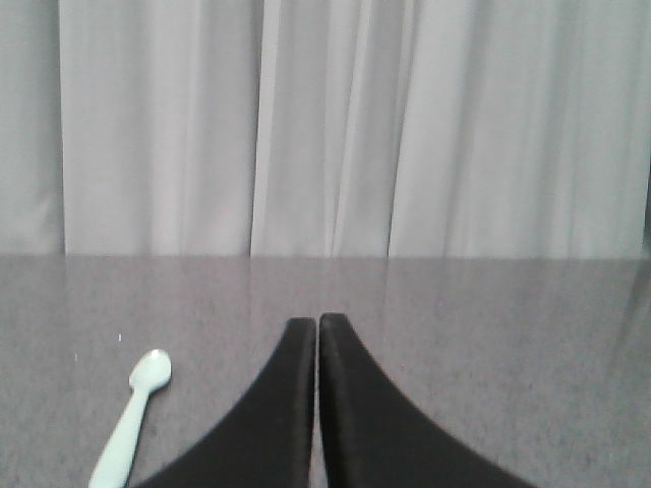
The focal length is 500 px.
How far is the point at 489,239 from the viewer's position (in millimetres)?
878

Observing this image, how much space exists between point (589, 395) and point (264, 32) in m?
0.60

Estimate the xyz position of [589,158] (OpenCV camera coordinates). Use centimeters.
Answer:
(47.8, -11.3, 88.6)

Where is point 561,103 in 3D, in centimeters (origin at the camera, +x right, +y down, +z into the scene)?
(41.1, -19.9, 84.5)

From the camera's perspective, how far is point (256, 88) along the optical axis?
754mm

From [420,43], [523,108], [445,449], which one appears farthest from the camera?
[523,108]

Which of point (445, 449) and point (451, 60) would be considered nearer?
point (445, 449)

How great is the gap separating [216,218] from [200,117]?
0.16 meters

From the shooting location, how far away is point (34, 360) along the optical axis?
1.508ft

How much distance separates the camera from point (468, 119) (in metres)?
0.83

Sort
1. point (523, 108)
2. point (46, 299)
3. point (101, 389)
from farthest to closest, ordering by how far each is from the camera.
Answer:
1. point (523, 108)
2. point (46, 299)
3. point (101, 389)

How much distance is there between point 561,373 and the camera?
1.612ft

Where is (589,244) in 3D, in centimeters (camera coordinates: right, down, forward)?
(49.4, 3.9, 91.6)

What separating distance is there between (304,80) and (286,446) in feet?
2.43

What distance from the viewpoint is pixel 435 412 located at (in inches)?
16.44

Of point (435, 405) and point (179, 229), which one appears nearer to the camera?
point (435, 405)

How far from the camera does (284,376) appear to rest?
3.47 inches

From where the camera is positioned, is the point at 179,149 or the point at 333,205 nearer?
the point at 179,149

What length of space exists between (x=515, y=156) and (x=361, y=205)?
0.905 feet

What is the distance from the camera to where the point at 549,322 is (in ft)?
2.00

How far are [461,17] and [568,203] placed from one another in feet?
1.24

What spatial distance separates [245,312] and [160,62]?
0.39 m

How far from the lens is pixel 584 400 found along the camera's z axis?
447mm
